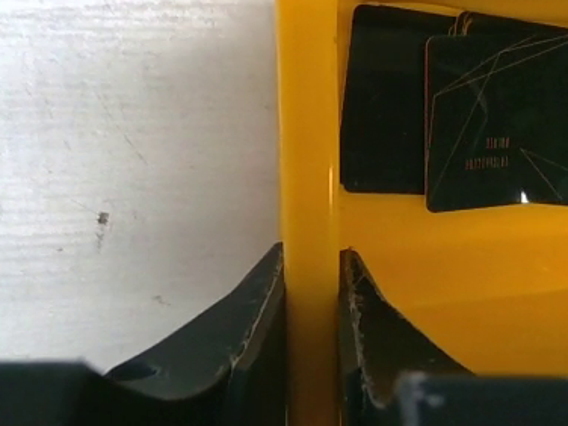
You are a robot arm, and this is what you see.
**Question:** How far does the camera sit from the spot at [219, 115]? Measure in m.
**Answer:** 0.183 meters

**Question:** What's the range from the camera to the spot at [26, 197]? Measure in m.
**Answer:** 0.183 meters

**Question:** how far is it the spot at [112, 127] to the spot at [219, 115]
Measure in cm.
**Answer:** 3.2 centimeters

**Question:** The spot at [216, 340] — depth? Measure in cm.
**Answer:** 8.9 centimeters

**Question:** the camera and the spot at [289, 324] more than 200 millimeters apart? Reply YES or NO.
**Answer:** NO

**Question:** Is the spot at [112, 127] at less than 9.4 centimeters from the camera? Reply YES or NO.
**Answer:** NO

